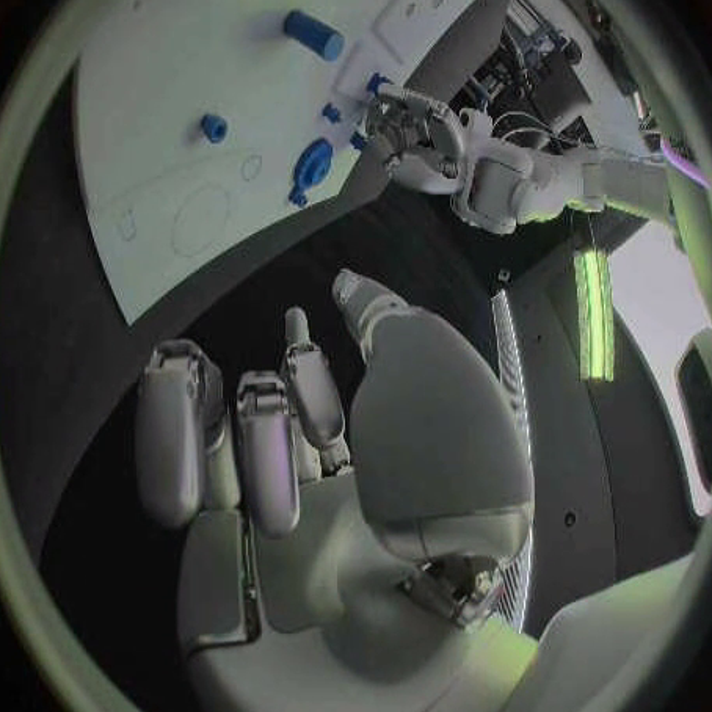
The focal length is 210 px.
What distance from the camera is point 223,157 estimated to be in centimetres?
12.0

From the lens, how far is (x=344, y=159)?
293 mm

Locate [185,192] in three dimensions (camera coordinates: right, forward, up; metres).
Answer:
(-0.131, 0.112, 0.100)

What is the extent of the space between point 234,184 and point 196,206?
0.133 feet

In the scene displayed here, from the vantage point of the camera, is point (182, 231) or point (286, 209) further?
point (286, 209)

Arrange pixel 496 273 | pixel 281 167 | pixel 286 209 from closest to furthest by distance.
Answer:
1. pixel 281 167
2. pixel 286 209
3. pixel 496 273

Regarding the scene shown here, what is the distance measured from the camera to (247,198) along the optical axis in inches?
7.19

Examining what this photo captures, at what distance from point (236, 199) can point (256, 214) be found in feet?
0.158

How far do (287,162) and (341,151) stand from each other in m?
0.118

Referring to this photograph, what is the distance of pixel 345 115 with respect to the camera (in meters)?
0.199

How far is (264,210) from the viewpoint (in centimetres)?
22.6

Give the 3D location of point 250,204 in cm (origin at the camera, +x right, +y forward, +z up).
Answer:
(-11.8, 19.4, 13.4)

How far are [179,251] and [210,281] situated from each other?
99 millimetres

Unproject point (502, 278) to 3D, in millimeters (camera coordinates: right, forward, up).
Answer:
(1916, 2295, 805)

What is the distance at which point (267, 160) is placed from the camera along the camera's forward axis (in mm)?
166

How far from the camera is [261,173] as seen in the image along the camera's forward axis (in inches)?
6.80

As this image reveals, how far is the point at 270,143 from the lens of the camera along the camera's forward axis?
15.1cm

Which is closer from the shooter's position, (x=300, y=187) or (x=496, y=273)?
(x=300, y=187)

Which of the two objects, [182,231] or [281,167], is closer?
[182,231]

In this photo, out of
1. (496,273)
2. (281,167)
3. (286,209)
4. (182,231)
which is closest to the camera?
(182,231)

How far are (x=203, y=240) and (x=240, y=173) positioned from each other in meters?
0.065

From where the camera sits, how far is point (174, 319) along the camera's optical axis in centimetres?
20.7

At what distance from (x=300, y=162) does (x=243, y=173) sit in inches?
3.22
